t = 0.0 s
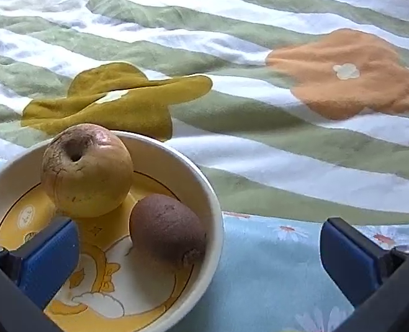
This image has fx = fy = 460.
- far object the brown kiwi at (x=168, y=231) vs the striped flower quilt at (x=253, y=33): the striped flower quilt
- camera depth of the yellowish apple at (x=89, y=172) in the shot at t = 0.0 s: 322 mm
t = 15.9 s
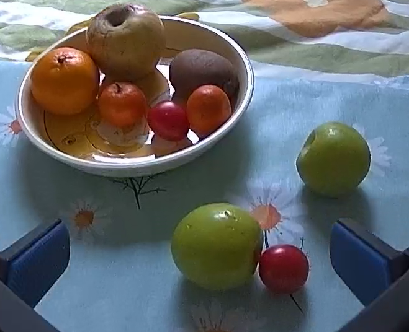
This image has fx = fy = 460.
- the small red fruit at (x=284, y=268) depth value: 269 mm
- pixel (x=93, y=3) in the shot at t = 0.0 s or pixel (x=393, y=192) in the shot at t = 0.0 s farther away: pixel (x=93, y=3) in the shot at t = 0.0 s
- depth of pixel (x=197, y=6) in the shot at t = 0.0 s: 927 mm
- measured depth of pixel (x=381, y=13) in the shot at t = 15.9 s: 814 mm
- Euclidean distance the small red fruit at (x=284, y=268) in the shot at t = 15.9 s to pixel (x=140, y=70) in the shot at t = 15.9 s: 212 mm
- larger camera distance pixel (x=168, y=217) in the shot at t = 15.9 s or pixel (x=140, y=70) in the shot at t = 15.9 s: pixel (x=140, y=70) in the shot at t = 15.9 s
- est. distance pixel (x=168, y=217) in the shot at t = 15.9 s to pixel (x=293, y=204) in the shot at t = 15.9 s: 90 mm
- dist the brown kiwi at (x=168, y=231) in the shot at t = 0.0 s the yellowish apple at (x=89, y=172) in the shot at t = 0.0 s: 69 mm
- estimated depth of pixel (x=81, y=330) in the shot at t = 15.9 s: 268 mm
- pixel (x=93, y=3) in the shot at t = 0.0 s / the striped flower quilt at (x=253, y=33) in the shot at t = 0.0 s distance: 362 mm
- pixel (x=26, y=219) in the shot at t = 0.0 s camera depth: 361 mm
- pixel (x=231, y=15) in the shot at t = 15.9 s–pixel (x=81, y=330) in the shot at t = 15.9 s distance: 649 mm
